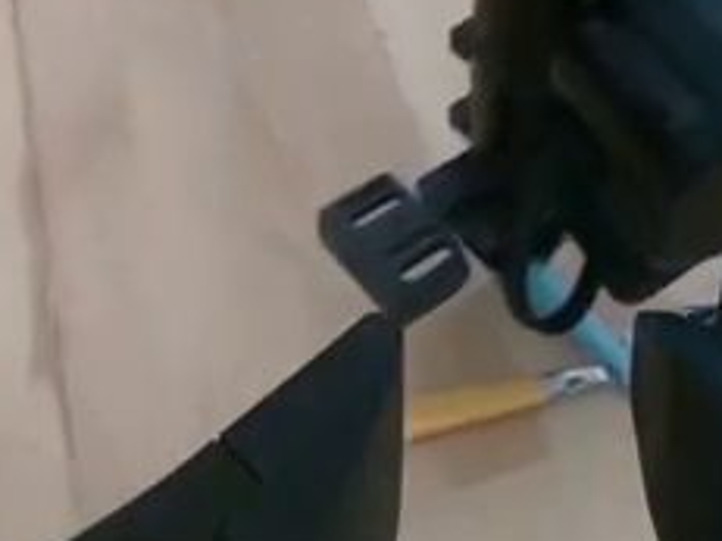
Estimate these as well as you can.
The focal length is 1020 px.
Along the viewing direction, how far away is pixel 264,48? Tell me briefly.
It's 0.548 m away.

Give me the direct distance from pixel 361,195 to pixel 598,395. Tell me briefly.
Straight line: 0.139 m.

How far does pixel 20,311 lie from the point of view of this shot? Tell me briefly.
It's about 0.453 m away.

What is the distance between pixel 264,48 and pixel 329,10, measured point to point? Tell me briefly.
It comes to 0.047 m.

From where this photo was taken, how far away is pixel 539,501? Tell me briefly.
I'd say 0.414 m.

